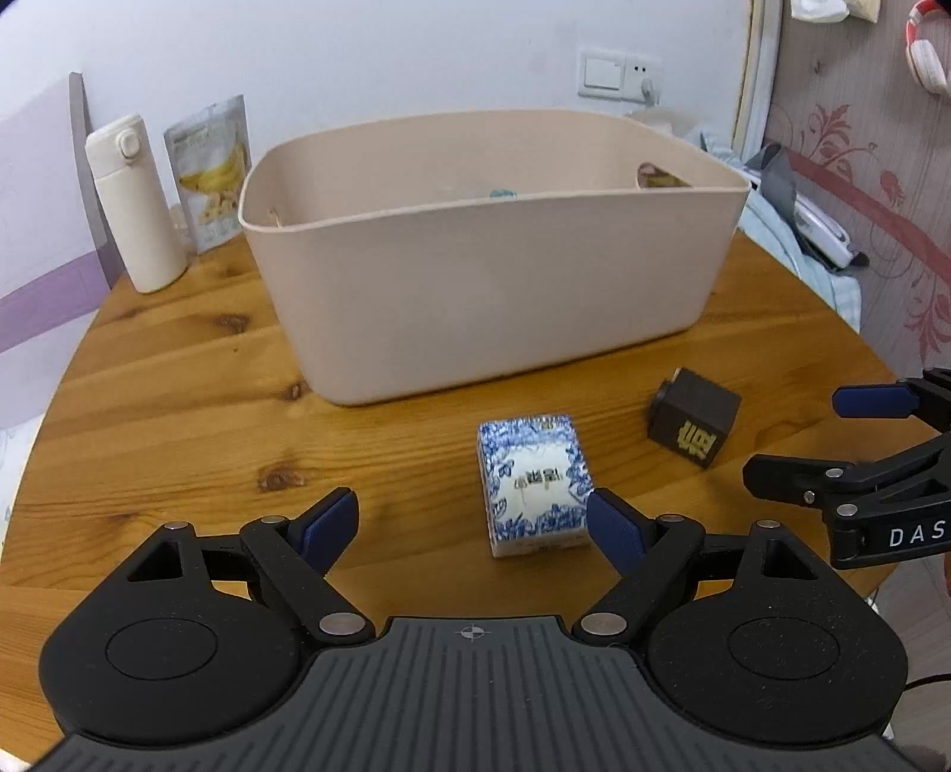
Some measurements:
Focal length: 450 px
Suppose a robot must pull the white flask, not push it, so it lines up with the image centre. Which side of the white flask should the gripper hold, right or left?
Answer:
right
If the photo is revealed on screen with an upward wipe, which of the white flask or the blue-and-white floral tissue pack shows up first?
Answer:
the blue-and-white floral tissue pack
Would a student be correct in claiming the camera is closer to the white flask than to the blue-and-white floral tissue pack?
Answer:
no
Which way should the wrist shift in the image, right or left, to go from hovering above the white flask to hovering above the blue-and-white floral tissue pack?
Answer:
right
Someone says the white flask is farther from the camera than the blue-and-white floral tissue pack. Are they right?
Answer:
yes
